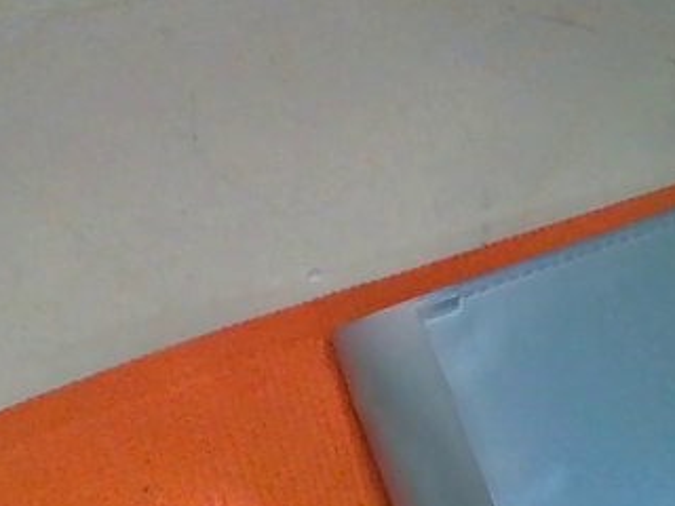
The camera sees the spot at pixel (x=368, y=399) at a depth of 105 millimetres.
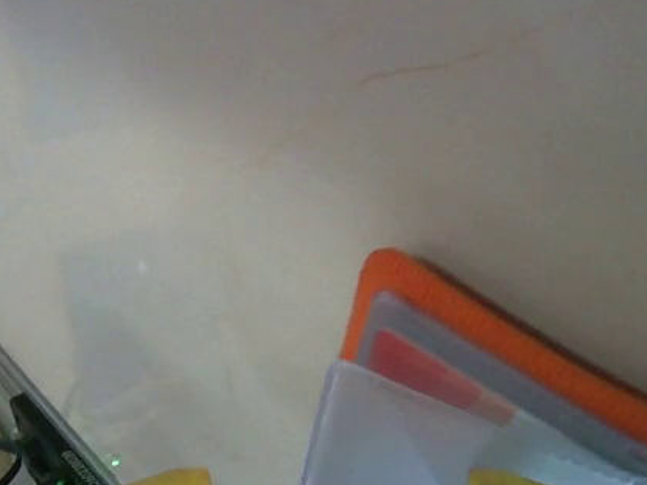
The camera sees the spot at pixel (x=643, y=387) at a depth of 95 millimetres.
